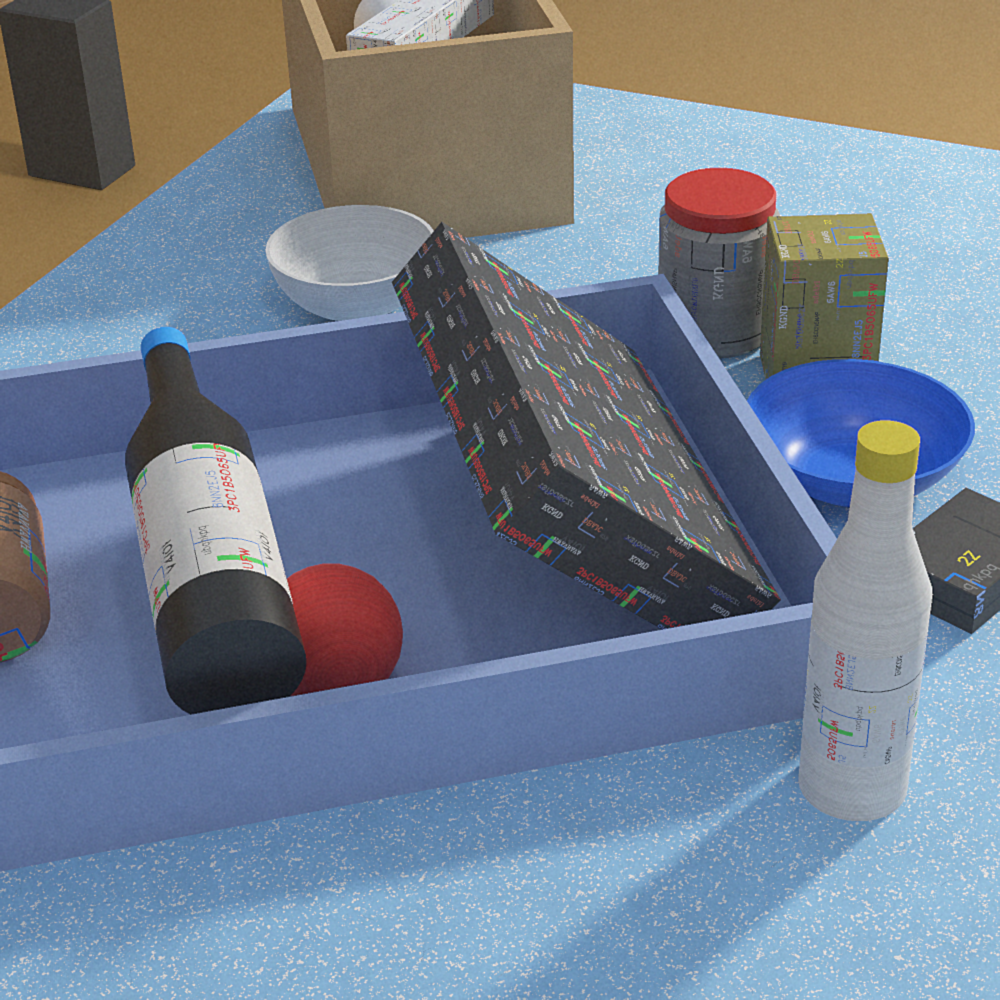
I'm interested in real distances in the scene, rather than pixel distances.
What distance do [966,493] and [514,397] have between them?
0.326 metres

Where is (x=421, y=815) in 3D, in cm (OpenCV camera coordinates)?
(-4.3, 17.4, 107.3)

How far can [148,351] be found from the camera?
1.238 metres

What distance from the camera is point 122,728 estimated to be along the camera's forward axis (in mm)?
1026

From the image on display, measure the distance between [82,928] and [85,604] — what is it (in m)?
0.272

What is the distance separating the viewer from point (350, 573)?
1.116 m

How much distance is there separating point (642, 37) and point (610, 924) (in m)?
3.317

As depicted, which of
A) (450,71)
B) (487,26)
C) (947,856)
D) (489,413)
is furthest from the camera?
(487,26)

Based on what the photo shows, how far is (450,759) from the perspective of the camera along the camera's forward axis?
42.54 inches

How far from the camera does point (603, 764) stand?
3.616 feet

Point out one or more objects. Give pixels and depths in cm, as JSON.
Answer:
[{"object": "jar", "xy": [718, 252], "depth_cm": 139.8}, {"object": "bottle", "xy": [208, 545], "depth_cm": 105.8}]

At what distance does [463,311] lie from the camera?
3.980 feet

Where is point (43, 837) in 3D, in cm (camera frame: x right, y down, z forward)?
(-24.4, 18.1, 104.1)

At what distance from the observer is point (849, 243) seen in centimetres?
135.4

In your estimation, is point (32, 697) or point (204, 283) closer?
point (32, 697)

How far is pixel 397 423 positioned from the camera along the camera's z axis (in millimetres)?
1391

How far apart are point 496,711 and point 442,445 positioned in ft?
1.107

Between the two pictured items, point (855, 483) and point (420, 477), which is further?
point (420, 477)
